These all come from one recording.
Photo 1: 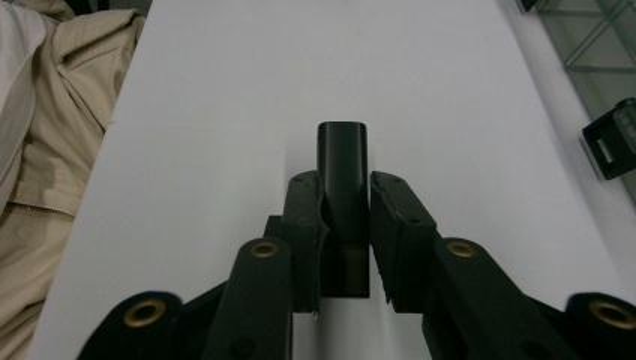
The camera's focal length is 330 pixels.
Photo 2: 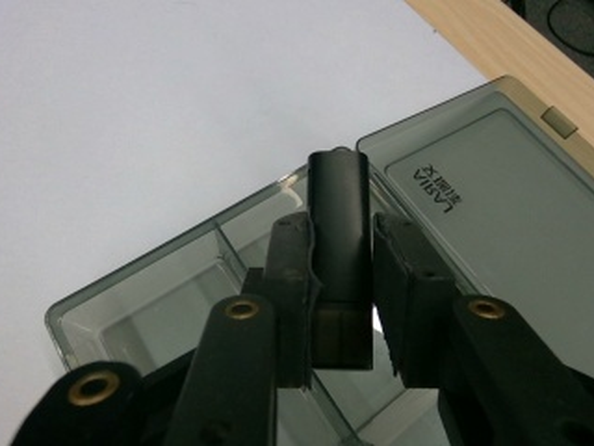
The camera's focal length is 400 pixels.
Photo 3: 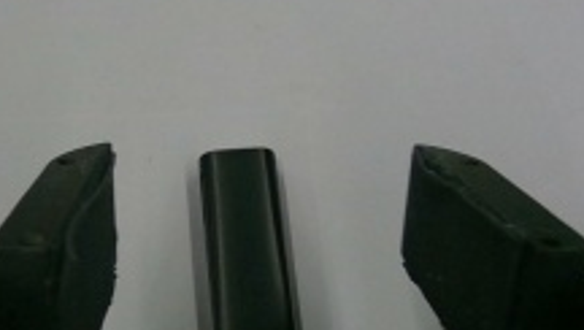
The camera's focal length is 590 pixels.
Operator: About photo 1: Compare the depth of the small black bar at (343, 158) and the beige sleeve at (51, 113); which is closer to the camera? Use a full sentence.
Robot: Comparing the small black bar at (343, 158) with the beige sleeve at (51, 113), the nearer to the camera is the small black bar.
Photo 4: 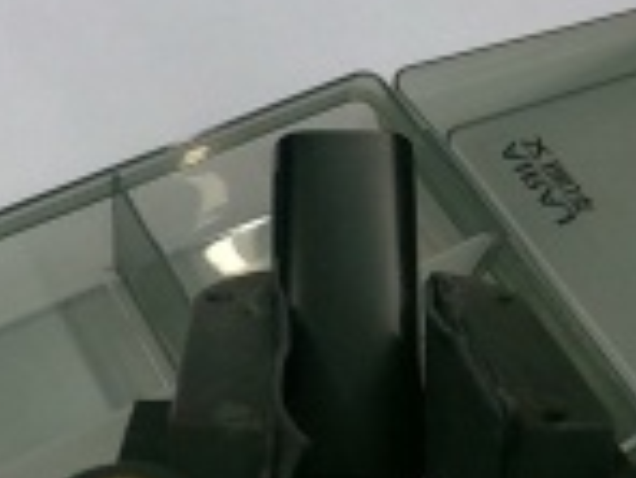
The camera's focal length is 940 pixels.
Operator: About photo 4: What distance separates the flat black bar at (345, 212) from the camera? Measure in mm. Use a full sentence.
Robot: Looking through the camera, the flat black bar at (345, 212) is about 94 mm away.
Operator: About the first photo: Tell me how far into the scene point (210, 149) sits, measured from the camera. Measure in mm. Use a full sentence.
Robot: The estimated depth of point (210, 149) from the camera is 148 mm.
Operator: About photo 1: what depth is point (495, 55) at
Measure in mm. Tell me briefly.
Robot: The distance from the camera to point (495, 55) is 187 mm.
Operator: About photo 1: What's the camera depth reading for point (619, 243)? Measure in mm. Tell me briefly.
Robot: The camera sees point (619, 243) at a depth of 136 mm.
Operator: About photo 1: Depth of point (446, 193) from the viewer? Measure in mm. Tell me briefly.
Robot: The photo places point (446, 193) at a depth of 143 mm.
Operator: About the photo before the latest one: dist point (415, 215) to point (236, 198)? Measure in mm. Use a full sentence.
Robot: Taking depth into account, point (415, 215) and point (236, 198) are 48 mm apart.
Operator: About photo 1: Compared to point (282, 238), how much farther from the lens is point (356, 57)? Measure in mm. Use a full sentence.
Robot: From the viewpoint, point (356, 57) is farther than point (282, 238) by approximately 108 mm.
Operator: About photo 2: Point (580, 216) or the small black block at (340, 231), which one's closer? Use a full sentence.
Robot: Out of the small black block at (340, 231) and point (580, 216), closest to the camera is the small black block at (340, 231).
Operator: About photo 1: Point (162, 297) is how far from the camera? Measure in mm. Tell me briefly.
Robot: The z-distance from the camera to point (162, 297) is 62 mm.
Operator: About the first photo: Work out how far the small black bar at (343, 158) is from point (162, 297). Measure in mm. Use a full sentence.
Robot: A string stretched from the small black bar at (343, 158) to point (162, 297) would measure 56 mm.
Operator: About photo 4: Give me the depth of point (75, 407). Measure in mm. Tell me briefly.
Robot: Point (75, 407) lies at roughly 203 mm from the camera.
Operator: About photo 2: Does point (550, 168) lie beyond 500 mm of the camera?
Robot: nope
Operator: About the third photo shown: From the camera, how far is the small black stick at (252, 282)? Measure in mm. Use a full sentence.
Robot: The camera depth at the small black stick at (252, 282) is 125 mm.
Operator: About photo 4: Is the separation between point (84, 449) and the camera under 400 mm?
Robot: yep
